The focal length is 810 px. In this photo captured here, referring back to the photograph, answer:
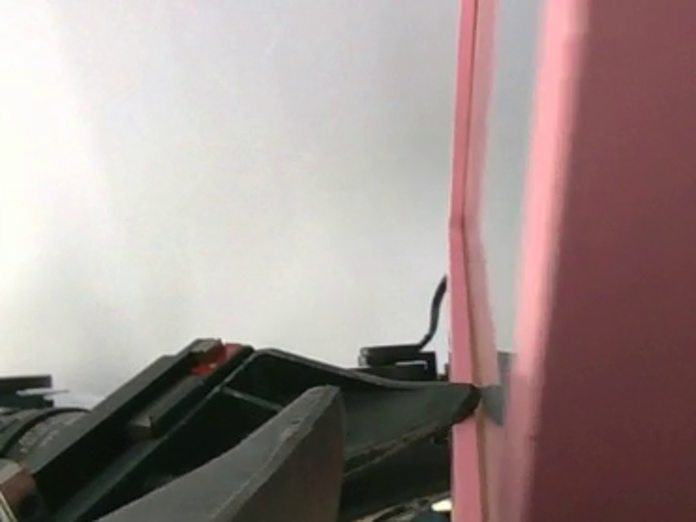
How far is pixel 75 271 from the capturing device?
0.916m

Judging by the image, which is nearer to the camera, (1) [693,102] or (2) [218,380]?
(1) [693,102]

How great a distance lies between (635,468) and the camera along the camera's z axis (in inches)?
2.59

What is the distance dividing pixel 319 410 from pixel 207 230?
768 mm

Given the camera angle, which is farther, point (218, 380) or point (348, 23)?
point (348, 23)

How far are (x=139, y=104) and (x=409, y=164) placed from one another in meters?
0.263

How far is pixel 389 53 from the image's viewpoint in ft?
2.562

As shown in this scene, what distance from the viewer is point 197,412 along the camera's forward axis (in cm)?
25.3

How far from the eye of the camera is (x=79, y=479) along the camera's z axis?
0.237 m

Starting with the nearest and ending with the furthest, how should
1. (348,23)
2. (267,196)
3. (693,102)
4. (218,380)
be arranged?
(693,102) < (218,380) < (348,23) < (267,196)

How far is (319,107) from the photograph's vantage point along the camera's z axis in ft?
2.661

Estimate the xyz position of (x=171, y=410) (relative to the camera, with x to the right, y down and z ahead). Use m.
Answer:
(-0.051, 0.045, 0.250)

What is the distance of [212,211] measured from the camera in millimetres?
873

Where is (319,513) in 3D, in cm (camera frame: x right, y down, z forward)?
(-0.4, 3.9, 12.6)

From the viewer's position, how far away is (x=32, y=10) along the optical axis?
786 millimetres

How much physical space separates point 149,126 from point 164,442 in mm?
632

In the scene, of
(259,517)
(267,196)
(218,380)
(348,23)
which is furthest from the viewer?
(267,196)

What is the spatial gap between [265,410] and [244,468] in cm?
15.7

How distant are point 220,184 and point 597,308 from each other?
0.814 meters

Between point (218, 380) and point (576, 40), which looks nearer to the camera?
point (576, 40)

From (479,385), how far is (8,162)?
0.726 meters

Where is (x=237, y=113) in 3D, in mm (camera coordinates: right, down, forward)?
(-102, -141, 820)

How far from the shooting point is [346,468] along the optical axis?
9.25 inches
